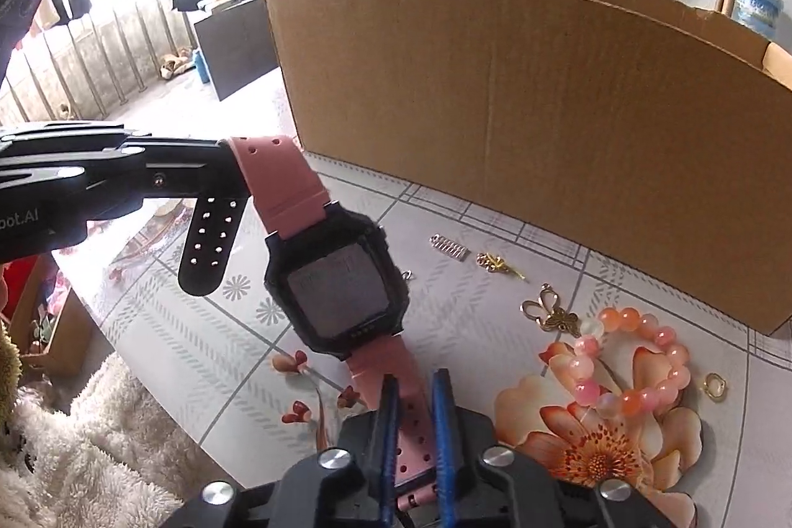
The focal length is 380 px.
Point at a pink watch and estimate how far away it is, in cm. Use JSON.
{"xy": [331, 276], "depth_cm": 12.8}
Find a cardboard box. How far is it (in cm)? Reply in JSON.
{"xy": [625, 150], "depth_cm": 14.4}
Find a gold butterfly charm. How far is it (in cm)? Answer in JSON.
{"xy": [545, 309], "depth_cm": 17.2}
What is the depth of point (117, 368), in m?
0.217
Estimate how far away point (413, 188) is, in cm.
22.5
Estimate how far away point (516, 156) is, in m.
0.180
